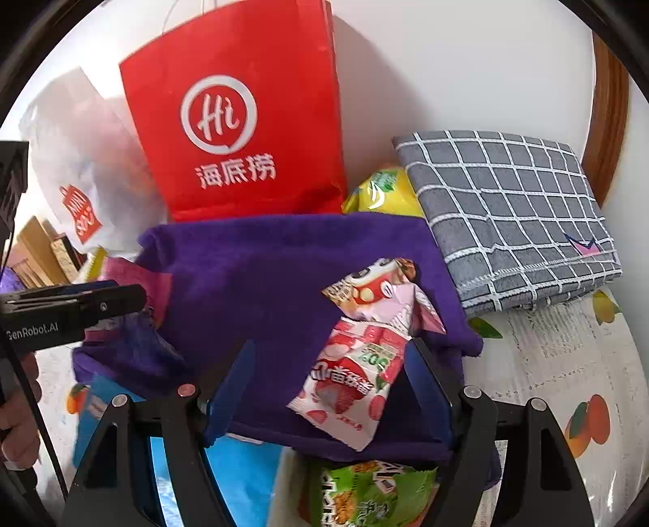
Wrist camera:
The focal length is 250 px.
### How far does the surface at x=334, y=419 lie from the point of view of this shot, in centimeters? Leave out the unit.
13

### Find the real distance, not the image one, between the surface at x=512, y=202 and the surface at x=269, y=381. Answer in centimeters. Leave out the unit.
31

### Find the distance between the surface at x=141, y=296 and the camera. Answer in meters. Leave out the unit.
0.14

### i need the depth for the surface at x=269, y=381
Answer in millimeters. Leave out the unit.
167

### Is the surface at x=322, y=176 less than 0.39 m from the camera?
yes

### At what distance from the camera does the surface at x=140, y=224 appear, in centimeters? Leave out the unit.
27

